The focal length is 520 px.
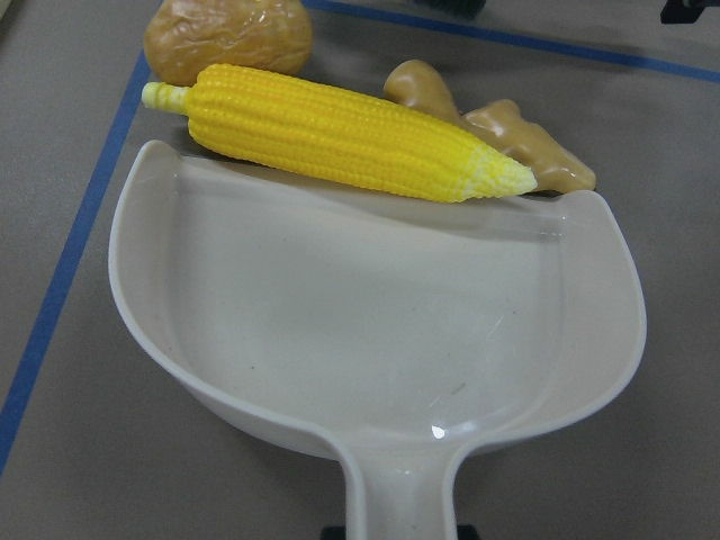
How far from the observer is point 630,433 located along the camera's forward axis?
0.855 ft

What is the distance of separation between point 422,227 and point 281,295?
0.273 feet

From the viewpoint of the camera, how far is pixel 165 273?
0.847ft

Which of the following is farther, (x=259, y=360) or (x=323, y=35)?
(x=323, y=35)

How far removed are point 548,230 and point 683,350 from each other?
0.315ft

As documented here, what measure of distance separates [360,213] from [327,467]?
128 mm

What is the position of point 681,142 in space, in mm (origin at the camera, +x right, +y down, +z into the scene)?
(206, -84, 336)

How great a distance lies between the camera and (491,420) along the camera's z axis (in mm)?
244

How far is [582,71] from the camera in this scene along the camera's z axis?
0.351 m

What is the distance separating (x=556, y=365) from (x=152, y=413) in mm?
193

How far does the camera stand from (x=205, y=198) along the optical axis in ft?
0.909

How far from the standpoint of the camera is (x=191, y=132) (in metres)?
0.271

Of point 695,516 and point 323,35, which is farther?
point 323,35

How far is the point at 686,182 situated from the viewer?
1.062 feet

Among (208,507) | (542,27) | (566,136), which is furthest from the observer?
(542,27)

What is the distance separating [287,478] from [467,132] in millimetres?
187

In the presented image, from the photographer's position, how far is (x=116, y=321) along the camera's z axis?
25.7cm

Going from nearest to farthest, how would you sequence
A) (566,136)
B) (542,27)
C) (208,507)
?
(208,507) < (566,136) < (542,27)

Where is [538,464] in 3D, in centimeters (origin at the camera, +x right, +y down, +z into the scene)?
(8.5, 9.1, 25.0)

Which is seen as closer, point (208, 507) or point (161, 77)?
point (208, 507)

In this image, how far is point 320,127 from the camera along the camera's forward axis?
0.844 ft

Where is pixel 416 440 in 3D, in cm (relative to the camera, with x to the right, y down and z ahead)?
(2.5, 7.6, 23.7)

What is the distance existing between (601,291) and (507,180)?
7.1 cm
